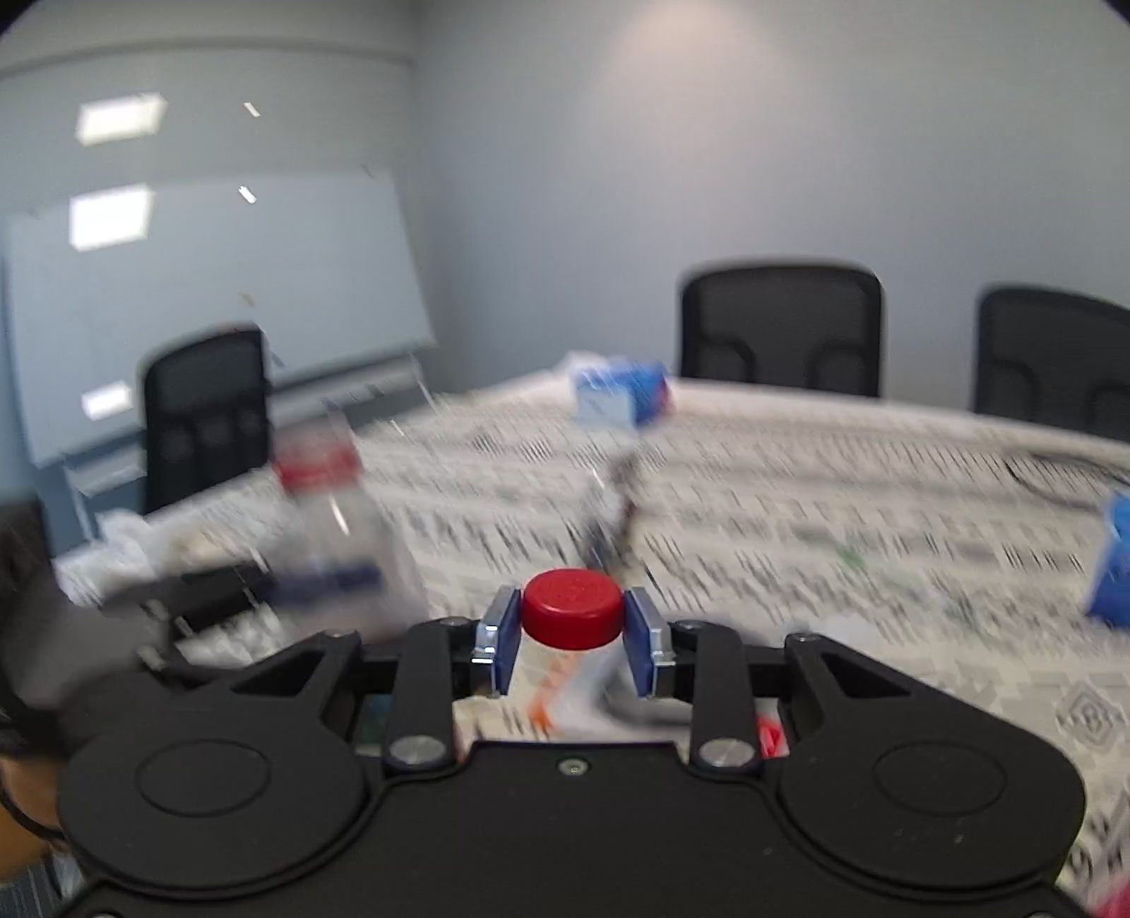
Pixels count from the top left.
Input: Looking at the red cap at (571, 610), how wide is it? [millimeters]
Output: Close to 25 millimeters.
Input: Depth of the red cap at (571, 610) from the viewer? [millimeters]
Output: Depth: 123 millimeters.
